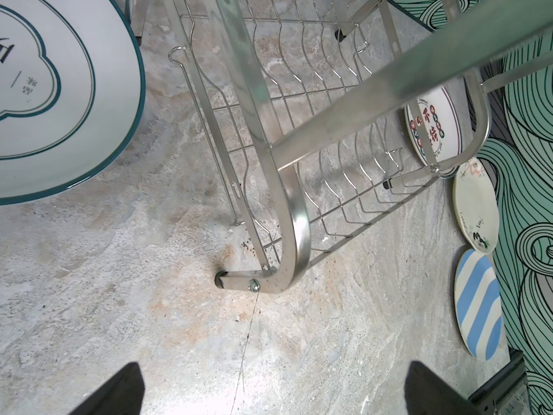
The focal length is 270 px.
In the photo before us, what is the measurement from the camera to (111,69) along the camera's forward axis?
238 millimetres

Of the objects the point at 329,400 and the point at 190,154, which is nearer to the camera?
the point at 190,154

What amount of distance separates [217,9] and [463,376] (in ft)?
2.079

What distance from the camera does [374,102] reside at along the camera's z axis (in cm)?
8.8

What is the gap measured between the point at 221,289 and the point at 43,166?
169 mm

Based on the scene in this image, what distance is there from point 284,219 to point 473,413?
0.314 ft

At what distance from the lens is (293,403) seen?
28.6 cm

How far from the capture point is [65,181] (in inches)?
7.74

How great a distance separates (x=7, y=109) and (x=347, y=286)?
1.210ft

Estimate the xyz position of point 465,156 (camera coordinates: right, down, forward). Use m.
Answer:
(0.235, -0.059, 0.344)

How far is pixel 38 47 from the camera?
21.5 centimetres

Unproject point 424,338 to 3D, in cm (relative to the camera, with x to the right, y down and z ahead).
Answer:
(23.9, 19.9, 43.8)

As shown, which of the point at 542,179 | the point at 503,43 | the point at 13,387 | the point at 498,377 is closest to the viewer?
the point at 503,43

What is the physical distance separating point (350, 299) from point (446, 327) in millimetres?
249

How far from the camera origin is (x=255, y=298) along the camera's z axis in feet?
0.926

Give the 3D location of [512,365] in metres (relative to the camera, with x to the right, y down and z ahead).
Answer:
(0.531, 0.333, 0.605)

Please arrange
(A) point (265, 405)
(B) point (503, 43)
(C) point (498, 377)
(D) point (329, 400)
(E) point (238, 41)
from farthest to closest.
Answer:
(C) point (498, 377), (D) point (329, 400), (A) point (265, 405), (E) point (238, 41), (B) point (503, 43)

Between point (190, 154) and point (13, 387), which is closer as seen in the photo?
point (13, 387)

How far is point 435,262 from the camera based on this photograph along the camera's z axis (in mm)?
495

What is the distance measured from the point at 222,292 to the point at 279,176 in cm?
16.8

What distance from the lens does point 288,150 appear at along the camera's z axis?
124 mm

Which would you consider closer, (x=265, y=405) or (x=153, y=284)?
(x=153, y=284)

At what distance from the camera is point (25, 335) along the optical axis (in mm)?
181
